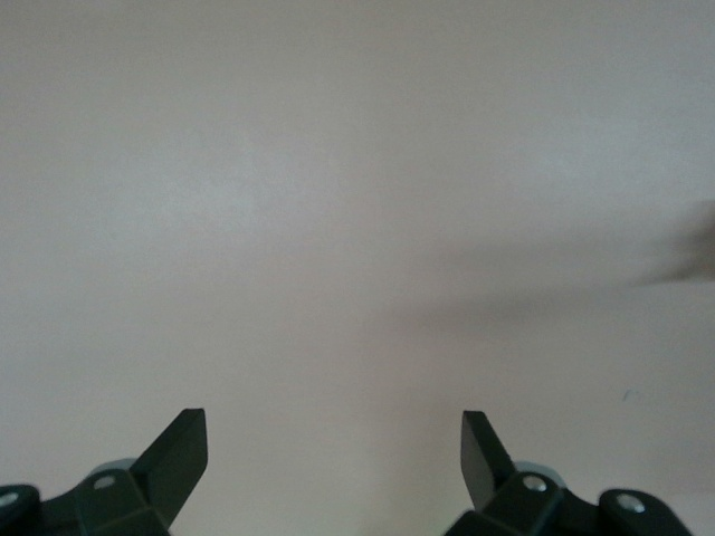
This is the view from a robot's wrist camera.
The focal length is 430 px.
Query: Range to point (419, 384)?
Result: about 66.8 cm
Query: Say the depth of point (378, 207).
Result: about 63.2 cm
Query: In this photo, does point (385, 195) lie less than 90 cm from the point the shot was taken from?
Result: yes
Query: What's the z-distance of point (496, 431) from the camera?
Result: about 67.6 cm
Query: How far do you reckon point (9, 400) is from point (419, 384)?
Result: about 64.8 cm
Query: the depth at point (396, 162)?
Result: about 62.3 cm
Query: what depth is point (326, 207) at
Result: about 63.3 cm
